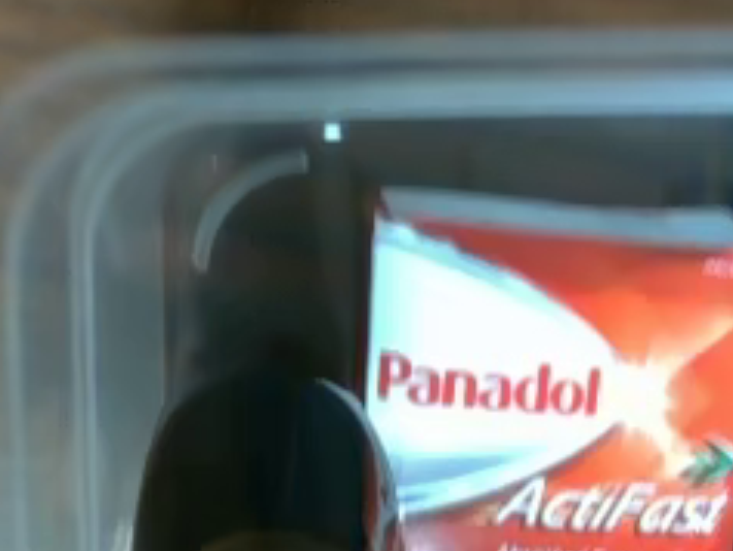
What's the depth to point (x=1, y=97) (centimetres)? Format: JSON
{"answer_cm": 19.4}
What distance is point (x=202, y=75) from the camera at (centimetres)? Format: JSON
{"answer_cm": 19.8}
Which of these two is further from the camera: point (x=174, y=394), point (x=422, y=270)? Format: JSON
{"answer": "point (x=174, y=394)"}
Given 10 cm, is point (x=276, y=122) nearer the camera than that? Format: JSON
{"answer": false}
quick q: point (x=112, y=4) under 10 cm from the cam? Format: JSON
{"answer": false}
